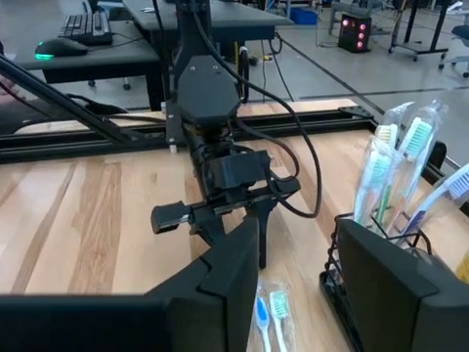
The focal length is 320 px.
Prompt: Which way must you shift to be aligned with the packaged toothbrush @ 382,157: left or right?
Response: right

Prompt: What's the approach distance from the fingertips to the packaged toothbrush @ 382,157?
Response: roughly 0.115 meters

